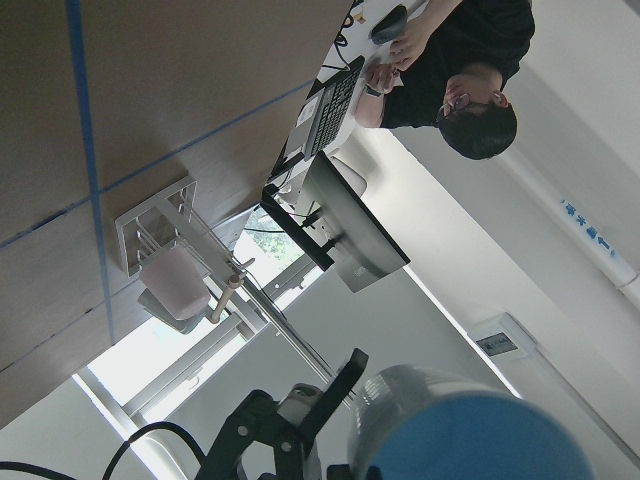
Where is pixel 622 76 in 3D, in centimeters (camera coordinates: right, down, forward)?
(140.3, -77.2, 214.7)

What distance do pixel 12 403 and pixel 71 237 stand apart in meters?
0.61

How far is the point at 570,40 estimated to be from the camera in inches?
86.77

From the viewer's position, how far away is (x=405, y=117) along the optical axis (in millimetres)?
1560

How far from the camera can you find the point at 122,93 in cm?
43.7

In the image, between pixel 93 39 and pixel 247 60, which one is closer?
pixel 93 39

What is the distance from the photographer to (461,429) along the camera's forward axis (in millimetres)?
199

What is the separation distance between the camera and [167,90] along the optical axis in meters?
0.49

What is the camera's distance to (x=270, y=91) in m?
0.68

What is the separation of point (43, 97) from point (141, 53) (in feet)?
0.30

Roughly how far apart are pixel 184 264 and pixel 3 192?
0.27 m

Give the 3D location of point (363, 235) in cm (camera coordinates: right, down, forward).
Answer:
(10.0, -1.7, 108.1)

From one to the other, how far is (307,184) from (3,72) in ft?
2.84

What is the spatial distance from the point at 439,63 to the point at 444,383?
1.42 metres

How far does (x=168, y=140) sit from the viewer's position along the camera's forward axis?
571 millimetres

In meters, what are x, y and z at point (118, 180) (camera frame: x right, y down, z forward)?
(-0.243, -0.075, 0.561)

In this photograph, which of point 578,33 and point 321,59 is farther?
point 578,33

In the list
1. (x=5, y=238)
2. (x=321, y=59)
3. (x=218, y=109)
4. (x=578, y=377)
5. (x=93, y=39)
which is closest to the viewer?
(x=93, y=39)

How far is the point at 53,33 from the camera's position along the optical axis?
0.33 m

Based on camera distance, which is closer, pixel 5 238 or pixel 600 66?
pixel 5 238

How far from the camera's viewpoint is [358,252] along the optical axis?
1.17m

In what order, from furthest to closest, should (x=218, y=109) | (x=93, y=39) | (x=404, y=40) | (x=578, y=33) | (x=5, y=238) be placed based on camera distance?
(x=578, y=33) → (x=404, y=40) → (x=218, y=109) → (x=5, y=238) → (x=93, y=39)

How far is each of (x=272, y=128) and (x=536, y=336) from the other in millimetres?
2196
